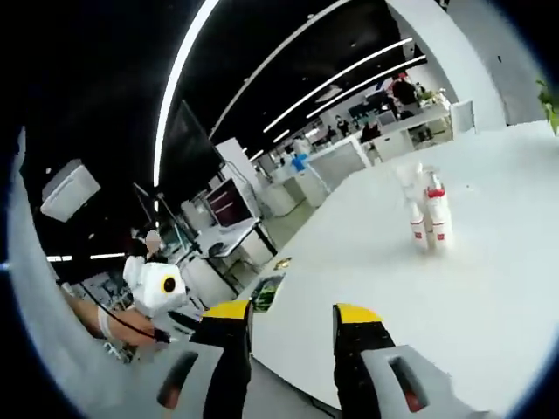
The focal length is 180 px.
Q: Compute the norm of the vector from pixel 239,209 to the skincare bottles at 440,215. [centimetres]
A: Around 81.4 cm.
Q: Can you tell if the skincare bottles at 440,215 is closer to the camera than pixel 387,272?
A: Yep.
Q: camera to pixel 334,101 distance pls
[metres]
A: Around 4.731 m.
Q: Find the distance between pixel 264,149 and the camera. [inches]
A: Around 224.0 in.
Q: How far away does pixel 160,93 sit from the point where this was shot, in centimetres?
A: Around 146.9 cm.
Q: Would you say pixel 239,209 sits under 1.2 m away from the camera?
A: Yep.
